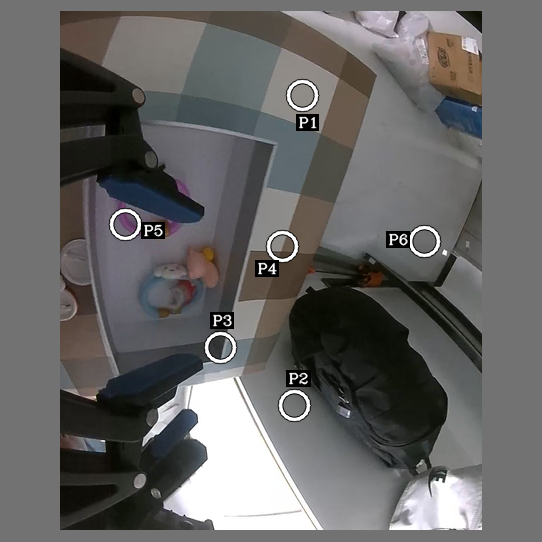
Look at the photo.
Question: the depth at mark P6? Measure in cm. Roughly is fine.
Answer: 135 centimetres

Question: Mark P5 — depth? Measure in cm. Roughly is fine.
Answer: 15 centimetres

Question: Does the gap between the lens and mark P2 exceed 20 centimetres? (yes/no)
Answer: Yes

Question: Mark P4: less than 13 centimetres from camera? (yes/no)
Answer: No

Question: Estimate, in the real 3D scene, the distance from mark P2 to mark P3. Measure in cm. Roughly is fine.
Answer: 33 centimetres

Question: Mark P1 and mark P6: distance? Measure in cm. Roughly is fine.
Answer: 155 centimetres

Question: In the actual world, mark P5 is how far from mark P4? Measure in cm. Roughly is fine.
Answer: 15 centimetres

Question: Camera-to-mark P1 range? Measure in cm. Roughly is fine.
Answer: 16 centimetres

